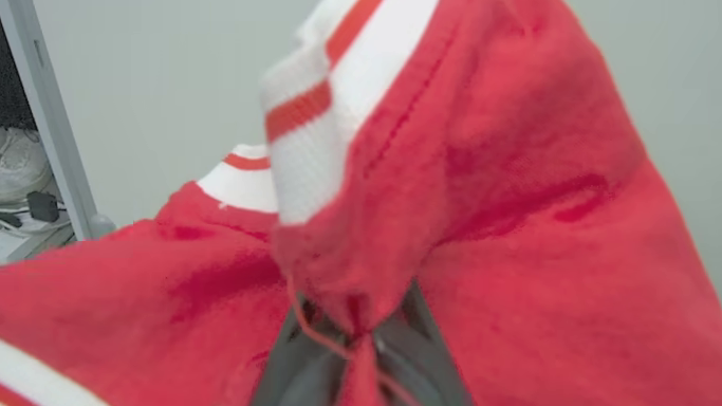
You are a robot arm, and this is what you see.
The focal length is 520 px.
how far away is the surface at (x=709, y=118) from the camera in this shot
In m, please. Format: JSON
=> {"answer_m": 0.501}
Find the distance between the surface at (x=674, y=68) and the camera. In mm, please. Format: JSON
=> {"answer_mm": 487}
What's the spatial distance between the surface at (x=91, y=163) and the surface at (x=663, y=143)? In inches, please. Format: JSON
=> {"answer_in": 27.8}
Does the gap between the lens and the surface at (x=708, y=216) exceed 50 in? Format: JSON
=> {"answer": false}
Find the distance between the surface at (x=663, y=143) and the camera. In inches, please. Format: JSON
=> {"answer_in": 20.6}
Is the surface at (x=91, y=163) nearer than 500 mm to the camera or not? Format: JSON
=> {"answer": false}
